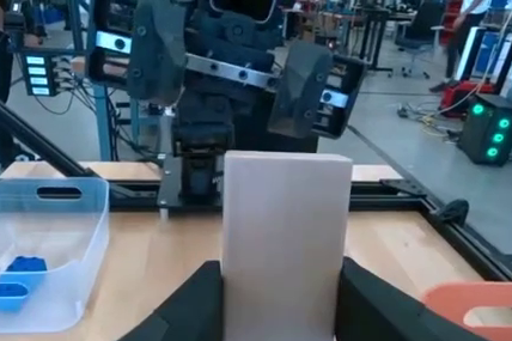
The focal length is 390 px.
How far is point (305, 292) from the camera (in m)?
0.100
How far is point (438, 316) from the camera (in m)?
0.071
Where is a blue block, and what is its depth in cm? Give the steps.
Pixel: (10, 291)
Edges: (3, 274), (29, 293)
Size in pixels = sqrt((29 - 3)^2 + (293 - 274)^2) = 32 px
Actual size ≈ 2.9 cm
Distance = focal length * actual size / size in pixels = 390 * 2.9 / 32 = 35.3 cm
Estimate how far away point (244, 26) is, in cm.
26.6
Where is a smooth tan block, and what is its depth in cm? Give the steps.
Pixel: (286, 189)
Edges: (222, 267), (338, 270)
Size in pixels = sqrt((338 - 222)^2 + (270 - 267)^2) = 116 px
Actual size ≈ 3.0 cm
Distance = focal length * actual size / size in pixels = 390 * 3.0 / 116 = 10.1 cm
